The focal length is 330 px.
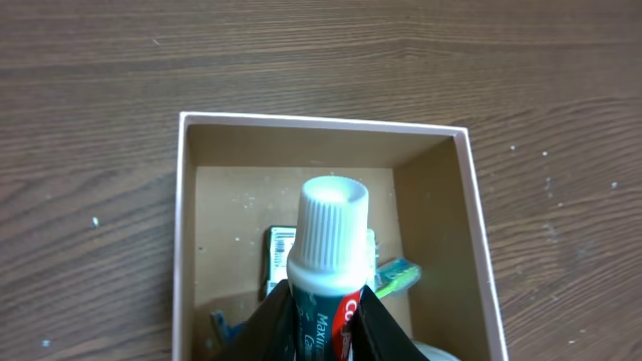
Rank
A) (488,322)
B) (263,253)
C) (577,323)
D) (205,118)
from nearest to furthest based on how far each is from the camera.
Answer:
(205,118) → (488,322) → (263,253) → (577,323)

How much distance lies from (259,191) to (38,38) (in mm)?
212

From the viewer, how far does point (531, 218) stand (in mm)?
358

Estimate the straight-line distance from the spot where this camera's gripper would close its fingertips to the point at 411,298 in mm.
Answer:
223

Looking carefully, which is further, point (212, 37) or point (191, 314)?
point (212, 37)

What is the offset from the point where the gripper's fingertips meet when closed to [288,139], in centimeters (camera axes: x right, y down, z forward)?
(-2.2, -6.2, 12.7)

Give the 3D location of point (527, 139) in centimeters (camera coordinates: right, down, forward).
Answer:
(24.4, -5.0, 38.4)

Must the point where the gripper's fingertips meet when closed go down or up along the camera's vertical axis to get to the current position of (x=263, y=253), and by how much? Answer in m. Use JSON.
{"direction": "down", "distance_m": 0.025}

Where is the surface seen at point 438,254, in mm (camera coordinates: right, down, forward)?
(90, 56, 250)

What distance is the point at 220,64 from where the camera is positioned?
0.971 ft

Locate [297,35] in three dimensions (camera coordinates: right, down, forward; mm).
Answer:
(-25, -147, 326)

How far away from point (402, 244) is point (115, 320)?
0.236 metres

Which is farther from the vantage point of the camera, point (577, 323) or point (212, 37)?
point (577, 323)

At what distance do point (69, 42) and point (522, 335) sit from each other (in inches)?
19.21

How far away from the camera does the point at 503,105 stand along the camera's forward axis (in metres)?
0.385

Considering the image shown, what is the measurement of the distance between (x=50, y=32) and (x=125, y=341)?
0.249 m

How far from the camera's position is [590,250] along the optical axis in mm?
372

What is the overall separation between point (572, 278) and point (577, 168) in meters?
0.135

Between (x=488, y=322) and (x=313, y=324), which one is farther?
(x=488, y=322)

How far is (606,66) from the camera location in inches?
18.21

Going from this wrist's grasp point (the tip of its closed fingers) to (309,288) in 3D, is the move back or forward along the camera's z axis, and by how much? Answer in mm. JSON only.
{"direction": "back", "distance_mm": 21}

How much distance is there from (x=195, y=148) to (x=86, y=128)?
0.101m

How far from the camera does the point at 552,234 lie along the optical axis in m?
0.361

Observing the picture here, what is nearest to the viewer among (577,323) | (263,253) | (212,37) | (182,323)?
(182,323)

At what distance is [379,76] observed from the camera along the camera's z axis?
0.344 m

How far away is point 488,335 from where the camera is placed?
0.205 m

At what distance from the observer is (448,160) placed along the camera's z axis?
234 mm
